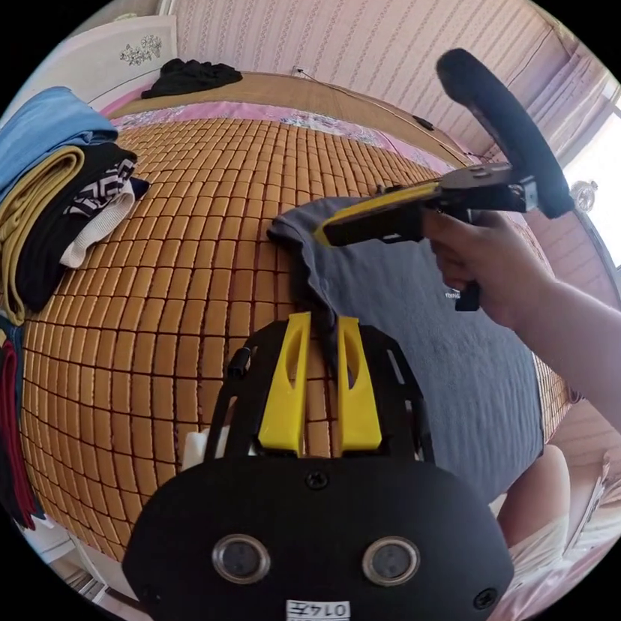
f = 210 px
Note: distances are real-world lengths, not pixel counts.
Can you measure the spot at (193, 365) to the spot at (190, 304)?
7.0 cm

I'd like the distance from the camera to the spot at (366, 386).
7.6 cm

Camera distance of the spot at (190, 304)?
22.1 cm

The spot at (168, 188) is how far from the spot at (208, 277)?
21.1 cm

